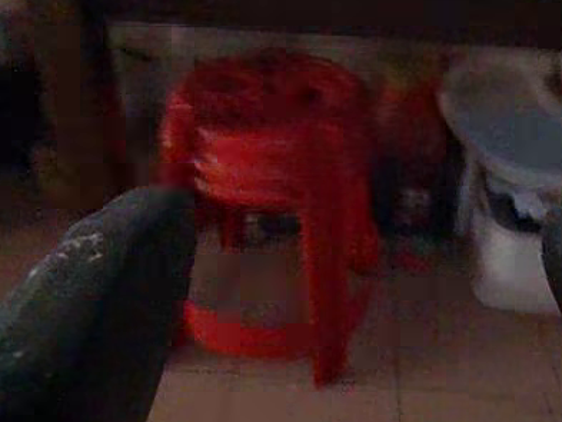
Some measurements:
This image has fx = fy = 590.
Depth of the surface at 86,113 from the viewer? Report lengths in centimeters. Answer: 66.2 cm
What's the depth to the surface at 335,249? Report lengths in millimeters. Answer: 790 mm
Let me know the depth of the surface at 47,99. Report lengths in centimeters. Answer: 66.2 cm
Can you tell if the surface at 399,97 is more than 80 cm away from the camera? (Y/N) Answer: Y
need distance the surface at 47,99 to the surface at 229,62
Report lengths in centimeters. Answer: 28.8 cm
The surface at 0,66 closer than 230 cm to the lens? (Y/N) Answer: Y
